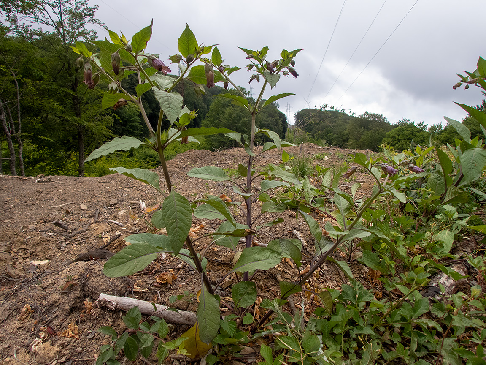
[request] Measure the wooden log at pixel (147, 308) to the yellowing leaf at pixel (195, 343), straight line.
[reply] About 187 millimetres.
[request] Which of the yellowing leaf at pixel (195, 343) and the wooden log at pixel (147, 308) is at the front, depth-wise?
[reply] The yellowing leaf.
[request] Depth of the green leaf at pixel (176, 219) from the viewer?
[reply] About 504 millimetres.
[request] Report the depth value at the point at (71, 303).
[reply] About 766 millimetres.
[request] how far away is the point at (82, 313) from the camera in this shot
[reply] About 745 millimetres.
[request] What is the distance between the camera and the point at (154, 310)?
[reply] About 714 millimetres.
[request] Estimate the camera's range to the point at (87, 289).
[reply] About 792 millimetres.
